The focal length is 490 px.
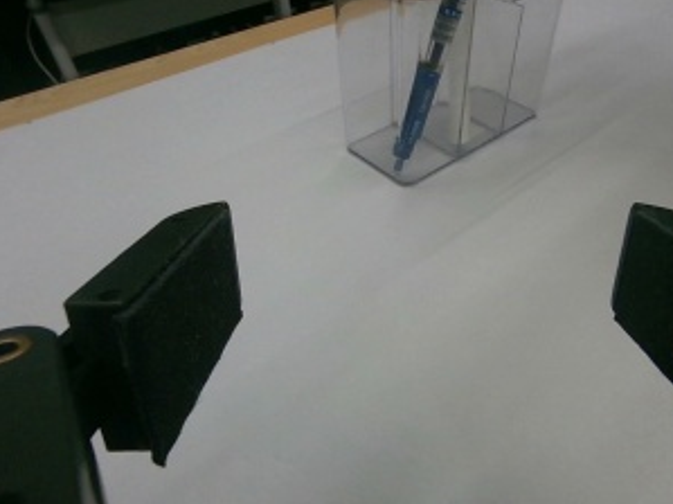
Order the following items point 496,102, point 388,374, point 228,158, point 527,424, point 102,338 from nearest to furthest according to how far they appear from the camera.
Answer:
point 102,338
point 527,424
point 388,374
point 496,102
point 228,158

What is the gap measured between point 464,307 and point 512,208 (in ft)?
0.251

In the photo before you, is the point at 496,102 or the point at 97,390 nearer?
the point at 97,390

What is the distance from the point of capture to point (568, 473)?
0.524 feet

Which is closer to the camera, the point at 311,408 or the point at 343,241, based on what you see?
the point at 311,408

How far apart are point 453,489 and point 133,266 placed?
0.134 m

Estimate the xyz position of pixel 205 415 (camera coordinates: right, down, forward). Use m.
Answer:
(-0.049, 0.062, 0.192)

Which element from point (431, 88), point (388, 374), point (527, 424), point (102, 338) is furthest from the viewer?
point (431, 88)

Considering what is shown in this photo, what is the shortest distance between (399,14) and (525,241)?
0.125 m

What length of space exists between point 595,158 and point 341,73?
0.164 metres

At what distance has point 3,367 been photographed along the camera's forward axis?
0.066m

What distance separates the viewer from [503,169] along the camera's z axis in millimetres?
286

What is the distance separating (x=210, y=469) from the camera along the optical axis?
0.176 meters

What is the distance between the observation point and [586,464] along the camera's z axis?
16.1cm

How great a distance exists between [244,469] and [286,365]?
0.141 ft

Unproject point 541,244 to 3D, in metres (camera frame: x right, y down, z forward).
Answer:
(0.104, -0.004, 0.238)

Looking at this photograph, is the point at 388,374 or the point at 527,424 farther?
the point at 388,374

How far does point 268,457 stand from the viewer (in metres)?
0.177

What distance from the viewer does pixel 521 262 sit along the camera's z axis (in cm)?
23.2

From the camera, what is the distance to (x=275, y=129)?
1.116ft

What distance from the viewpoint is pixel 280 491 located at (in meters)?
0.168

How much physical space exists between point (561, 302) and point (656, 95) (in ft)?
0.752

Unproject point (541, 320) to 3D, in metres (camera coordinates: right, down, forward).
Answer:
(0.090, 0.030, 0.206)
